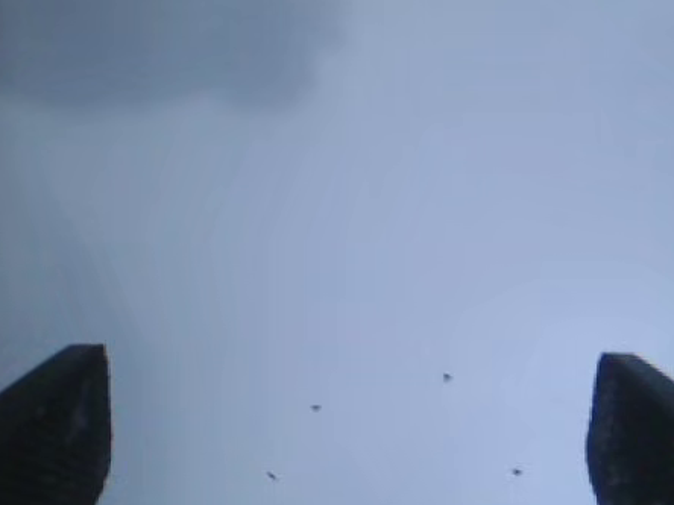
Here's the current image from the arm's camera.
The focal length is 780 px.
Estimate depth: pixel column 242, row 499.
Answer: 11.7 inches
What is the distance between the camera and pixel column 254, row 422?
Answer: 11.5 inches
How far away from the viewer does pixel column 287, row 53 sit?
Answer: 10.5 inches
